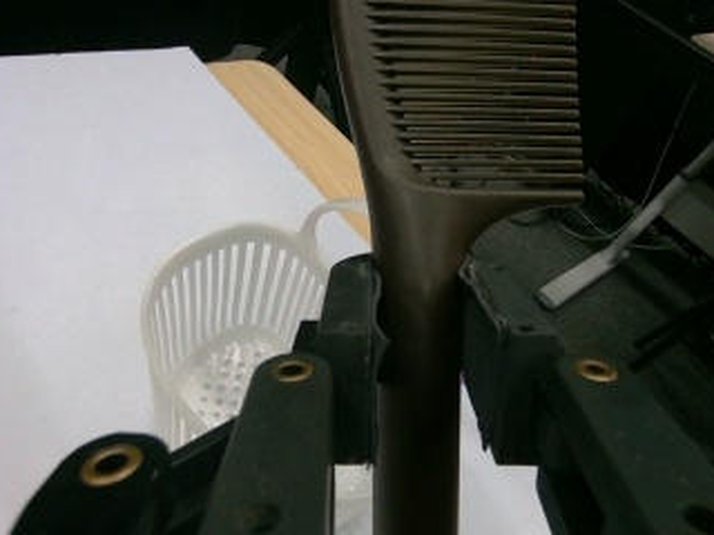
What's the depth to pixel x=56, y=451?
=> The z-distance from the camera to pixel x=56, y=451 is 9.3 inches.
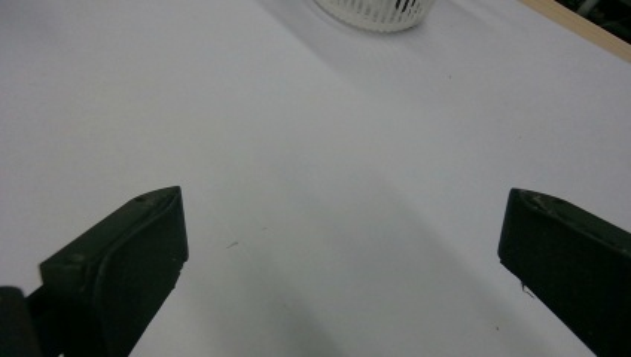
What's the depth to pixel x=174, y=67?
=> The z-distance from the camera to pixel x=174, y=67 is 9.3 inches.
